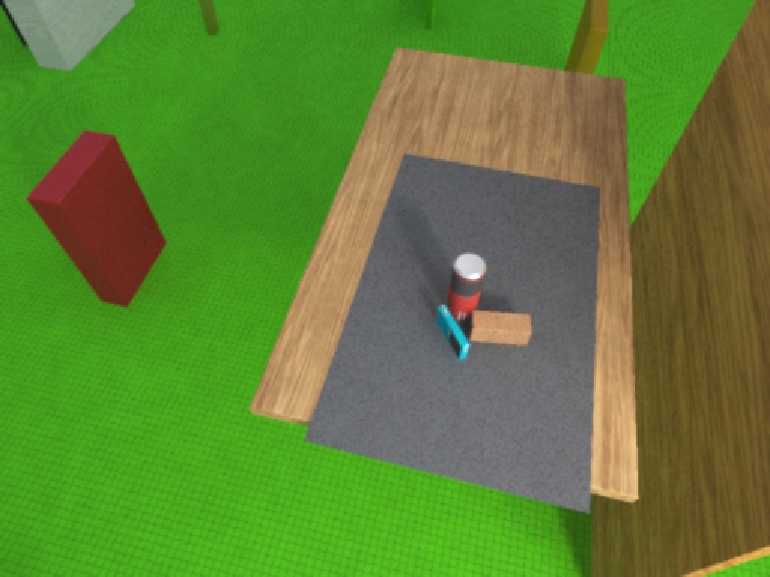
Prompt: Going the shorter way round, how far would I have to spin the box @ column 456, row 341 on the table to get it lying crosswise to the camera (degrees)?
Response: 66°

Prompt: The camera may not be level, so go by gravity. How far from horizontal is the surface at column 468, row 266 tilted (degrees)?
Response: 2°

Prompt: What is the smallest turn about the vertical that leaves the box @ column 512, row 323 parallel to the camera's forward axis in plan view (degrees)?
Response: 86°

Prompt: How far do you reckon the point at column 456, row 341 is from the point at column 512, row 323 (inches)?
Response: 4 inches

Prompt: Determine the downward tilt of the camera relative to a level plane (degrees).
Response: 54°

